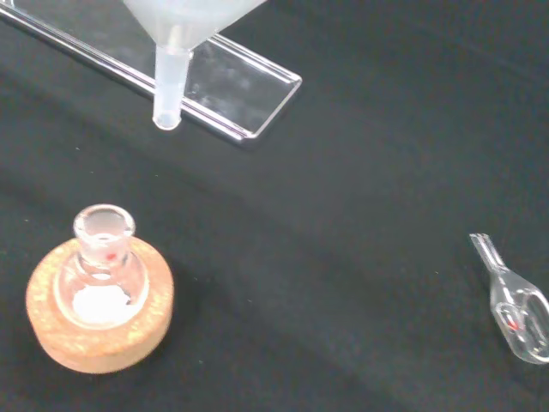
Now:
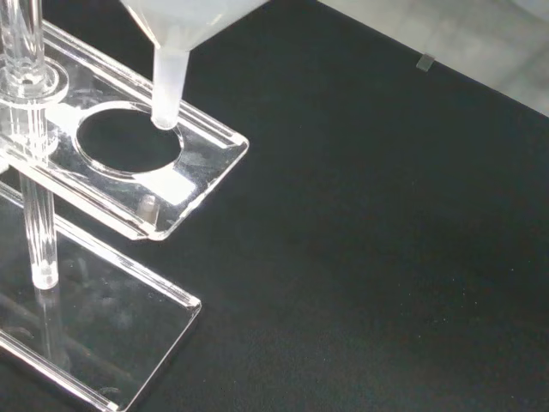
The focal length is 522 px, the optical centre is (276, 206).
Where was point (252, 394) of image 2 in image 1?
[345, 136]
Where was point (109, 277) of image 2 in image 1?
[228, 57]
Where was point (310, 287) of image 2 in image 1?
[384, 78]
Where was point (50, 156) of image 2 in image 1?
out of view
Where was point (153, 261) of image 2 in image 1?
[259, 51]
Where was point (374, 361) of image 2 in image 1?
[438, 126]
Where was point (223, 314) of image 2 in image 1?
[317, 88]
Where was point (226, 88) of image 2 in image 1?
out of view
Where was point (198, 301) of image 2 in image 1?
[299, 77]
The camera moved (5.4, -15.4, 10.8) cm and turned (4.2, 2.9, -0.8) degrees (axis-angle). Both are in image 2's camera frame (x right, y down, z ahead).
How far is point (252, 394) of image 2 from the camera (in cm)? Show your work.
Same point in image 1: (345, 136)
Lens distortion: small
With the camera's turn undone = (345, 136) rotated by (-4.2, -2.9, 0.8) degrees = (319, 176)
Disparity in y = 176 - 394 = -218 px
Pixels from centre = 176 - 206 = -30 px
Depth = (focal length × move down - pixels from centre × move ahead) / disparity = (522 × (-15.4) - (-30) × 10.8) / (-218) = (-8038.8 - (-324)) / (-218) = -7714.8 / (-218) = 35.4 cm
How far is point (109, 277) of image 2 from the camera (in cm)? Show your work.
Same point in image 1: (228, 57)
Lens distortion: small
With the camera's turn undone = (228, 57) rotated by (-4.2, -2.9, 0.8) degrees = (204, 96)
Disparity in y = 96 - 277 = -181 px
Pixels from centre = 96 - 206 = -110 px
Depth = (focal length × move down - pixels from centre × move ahead) / disparity = (522 × (-15.4) - (-110) × 10.8) / (-181) = (-8038.8 - (-1188)) / (-181) = -6850.8 / (-181) = 37.8 cm
